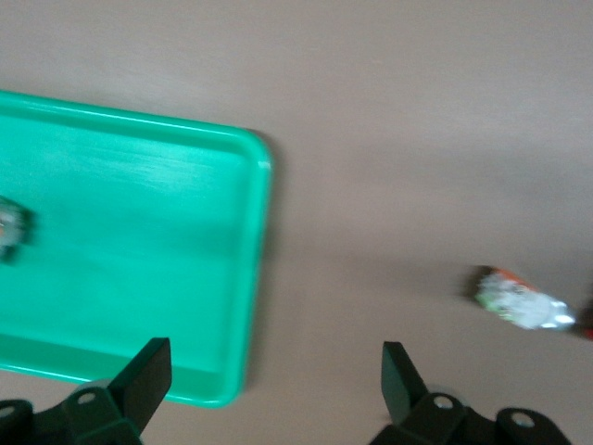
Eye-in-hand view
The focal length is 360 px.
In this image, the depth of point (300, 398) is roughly 351 mm.
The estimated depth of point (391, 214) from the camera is 298 mm.
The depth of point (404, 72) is 268 mm.
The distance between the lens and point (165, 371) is 145 mm.
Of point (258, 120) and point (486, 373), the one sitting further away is point (486, 373).
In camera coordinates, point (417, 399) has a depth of 112 mm.
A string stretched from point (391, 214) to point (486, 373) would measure 181 mm.
